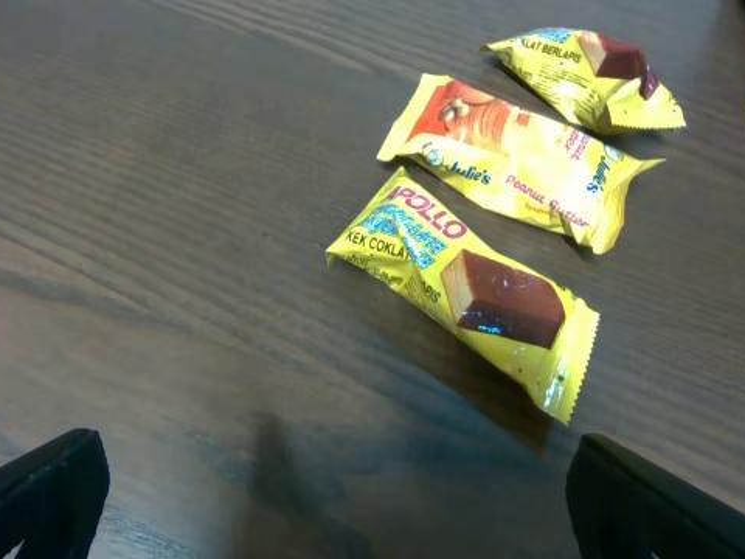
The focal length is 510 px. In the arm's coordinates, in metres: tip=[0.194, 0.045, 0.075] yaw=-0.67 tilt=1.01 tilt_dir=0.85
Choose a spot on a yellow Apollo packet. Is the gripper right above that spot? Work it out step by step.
Yellow Apollo packet: pixel (511, 312)
Where the gripper would land: (309, 514)
Error right in the image ≈ 0.071 m
Error up in the image ≈ 0.067 m
Image right, in the arm's axes = (cos(yaw), sin(yaw)) = (cos(-0.67), sin(-0.67)) = (0.784, -0.621)
Image up, in the arm's axes = (-sin(yaw), cos(yaw)) = (0.621, 0.784)
Move = error right × image right + error up × image up = 0.071 × (0.784, -0.621) + 0.067 × (0.621, 0.784) = (0.097, 0.008) m
Goal = tip + move = (0.194, 0.045) + (0.097, 0.008) = (0.291, 0.053) m
Distance to move = √(0.097² + 0.008²) = 0.097 m
Lined up (within 0.02 m)? 0.097 ≥ 0.02, so no
